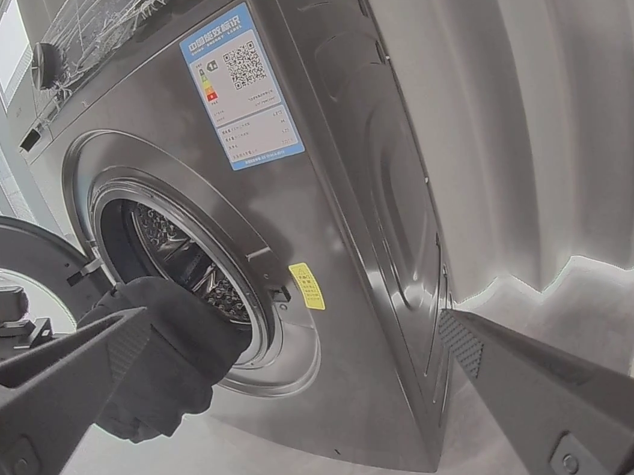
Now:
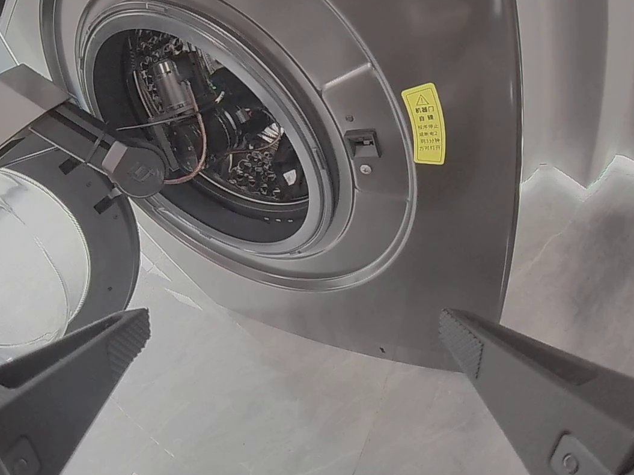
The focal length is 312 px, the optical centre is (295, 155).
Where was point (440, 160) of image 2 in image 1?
[323, 307]
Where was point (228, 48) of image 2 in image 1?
[188, 226]
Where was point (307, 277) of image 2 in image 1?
[259, 384]
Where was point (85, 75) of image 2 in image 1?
[94, 218]
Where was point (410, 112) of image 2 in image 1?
[296, 278]
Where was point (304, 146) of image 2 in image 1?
[241, 291]
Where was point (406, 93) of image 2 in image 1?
[291, 267]
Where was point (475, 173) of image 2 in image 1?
[347, 316]
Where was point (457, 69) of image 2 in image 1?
[316, 257]
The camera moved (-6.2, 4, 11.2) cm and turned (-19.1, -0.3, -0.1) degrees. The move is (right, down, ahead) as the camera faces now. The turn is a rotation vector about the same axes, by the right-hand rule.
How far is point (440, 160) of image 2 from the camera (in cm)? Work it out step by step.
In image 1: (323, 307)
Lens distortion: too large to triangulate
Estimated depth ≈ 18.1 cm
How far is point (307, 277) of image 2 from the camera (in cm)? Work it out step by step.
In image 1: (259, 384)
Lens distortion: too large to triangulate
Estimated depth ≈ 38.1 cm
